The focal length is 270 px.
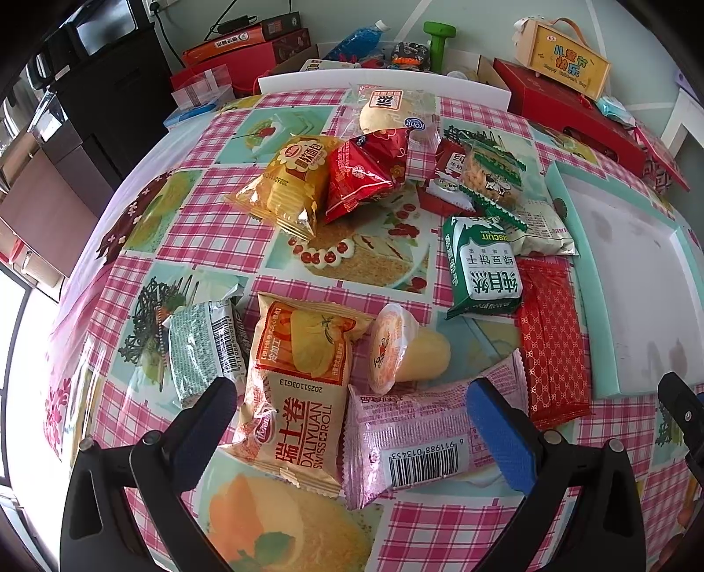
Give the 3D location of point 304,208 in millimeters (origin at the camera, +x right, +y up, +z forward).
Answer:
(-30, 61, 166)

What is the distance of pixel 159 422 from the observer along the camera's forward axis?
0.485 ft

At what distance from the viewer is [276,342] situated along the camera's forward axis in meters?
0.130

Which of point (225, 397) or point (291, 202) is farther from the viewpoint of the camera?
point (291, 202)

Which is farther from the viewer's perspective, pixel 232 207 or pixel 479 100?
pixel 479 100

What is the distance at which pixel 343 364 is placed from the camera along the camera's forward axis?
139 mm

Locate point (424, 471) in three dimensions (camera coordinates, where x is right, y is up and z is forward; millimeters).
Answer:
(33, -77, 102)

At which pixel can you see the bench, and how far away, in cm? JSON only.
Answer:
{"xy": [185, 228], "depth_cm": 22.1}

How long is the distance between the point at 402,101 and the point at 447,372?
23.3cm

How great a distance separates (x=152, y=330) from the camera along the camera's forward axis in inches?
7.05

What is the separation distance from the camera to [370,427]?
0.116 m

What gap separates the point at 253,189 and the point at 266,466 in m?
0.173

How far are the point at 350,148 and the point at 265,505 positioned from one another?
0.237 metres

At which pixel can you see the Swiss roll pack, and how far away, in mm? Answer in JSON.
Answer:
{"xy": [299, 396], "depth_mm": 124}

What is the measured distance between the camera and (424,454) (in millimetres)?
105

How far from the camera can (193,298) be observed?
187mm

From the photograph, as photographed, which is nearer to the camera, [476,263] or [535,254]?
[476,263]

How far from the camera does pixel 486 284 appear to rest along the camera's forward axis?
0.148 meters

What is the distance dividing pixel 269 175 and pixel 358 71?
30.3 centimetres
